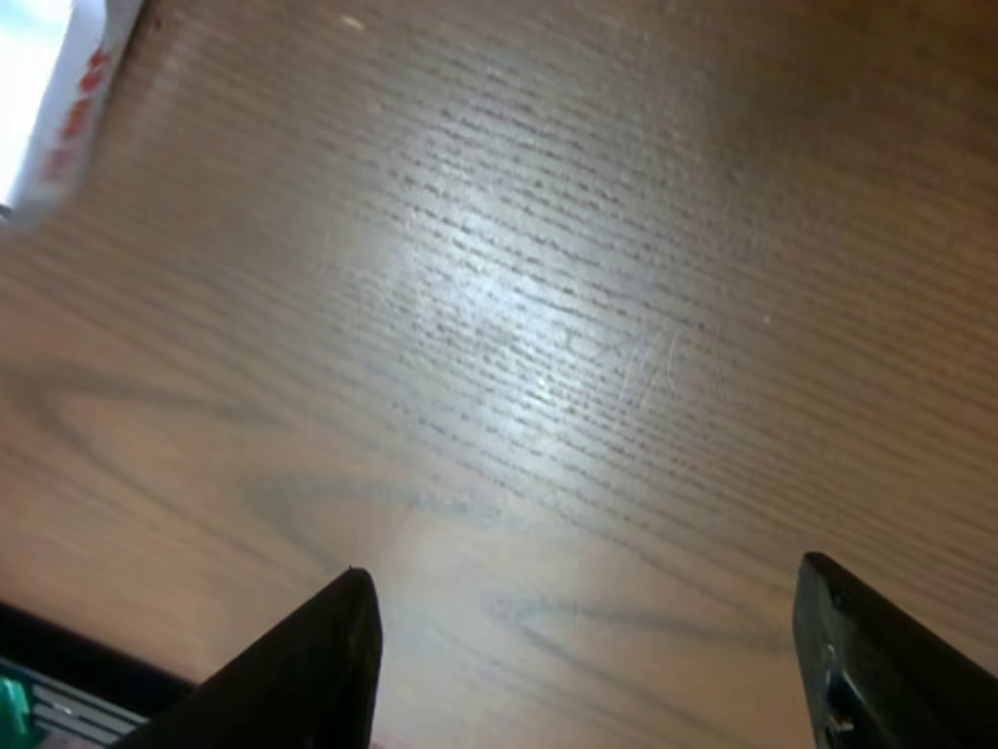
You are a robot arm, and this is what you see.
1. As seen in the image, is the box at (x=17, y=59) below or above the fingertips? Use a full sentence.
The box at (x=17, y=59) appears above the fingertips in the image.
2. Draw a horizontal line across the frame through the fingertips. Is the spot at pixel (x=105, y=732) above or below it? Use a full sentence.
In the frame, the spot at pixel (x=105, y=732) is below the fingertips.
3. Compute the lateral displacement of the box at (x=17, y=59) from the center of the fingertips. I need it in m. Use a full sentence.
Centering the tool tip on the box at (x=17, y=59) calls for a sideways translation of 0.120 meters left.
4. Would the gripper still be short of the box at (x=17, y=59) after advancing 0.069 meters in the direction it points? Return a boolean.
True
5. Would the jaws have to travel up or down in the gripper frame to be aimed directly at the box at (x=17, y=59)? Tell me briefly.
Go up.
